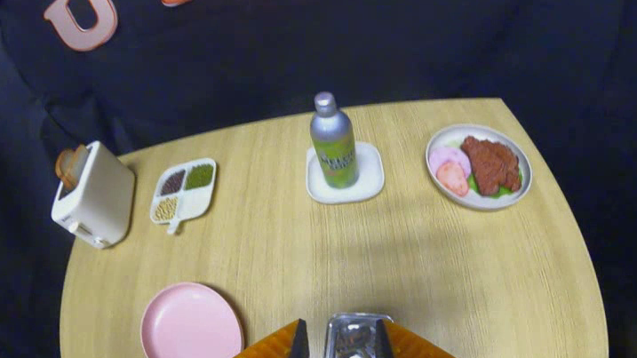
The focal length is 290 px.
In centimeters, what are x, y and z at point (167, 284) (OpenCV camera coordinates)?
(-27.7, 20.7, 44.1)

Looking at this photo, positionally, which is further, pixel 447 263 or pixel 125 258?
pixel 125 258

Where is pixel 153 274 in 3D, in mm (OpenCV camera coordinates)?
(-318, 196, 460)

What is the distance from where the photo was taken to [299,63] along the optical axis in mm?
640

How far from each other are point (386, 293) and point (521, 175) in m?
0.318

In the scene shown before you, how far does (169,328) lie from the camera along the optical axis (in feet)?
1.232

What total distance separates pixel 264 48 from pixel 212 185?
14.62 inches

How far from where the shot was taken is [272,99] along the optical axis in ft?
2.402

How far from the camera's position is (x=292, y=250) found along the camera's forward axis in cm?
44.2

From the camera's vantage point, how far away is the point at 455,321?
1.018 ft

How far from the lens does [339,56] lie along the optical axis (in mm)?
618

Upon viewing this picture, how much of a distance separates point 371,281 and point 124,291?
479mm

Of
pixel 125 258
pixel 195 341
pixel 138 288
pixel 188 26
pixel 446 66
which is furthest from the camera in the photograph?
pixel 446 66

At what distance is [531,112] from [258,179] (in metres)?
0.726

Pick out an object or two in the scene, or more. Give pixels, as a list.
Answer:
- wire cutlery holder (354, 348)

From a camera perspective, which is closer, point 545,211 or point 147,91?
point 545,211

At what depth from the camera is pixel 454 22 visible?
508 mm

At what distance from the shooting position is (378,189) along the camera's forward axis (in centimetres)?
47.5
